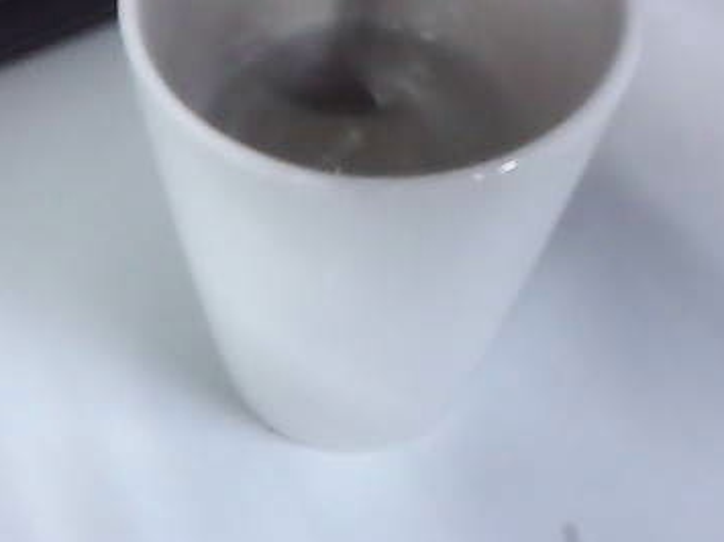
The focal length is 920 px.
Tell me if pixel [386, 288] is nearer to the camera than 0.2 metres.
yes
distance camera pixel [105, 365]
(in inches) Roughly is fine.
9 inches
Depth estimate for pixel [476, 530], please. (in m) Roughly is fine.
0.22 metres
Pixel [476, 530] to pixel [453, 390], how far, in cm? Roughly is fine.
3 centimetres
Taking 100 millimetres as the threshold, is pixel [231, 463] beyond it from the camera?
yes
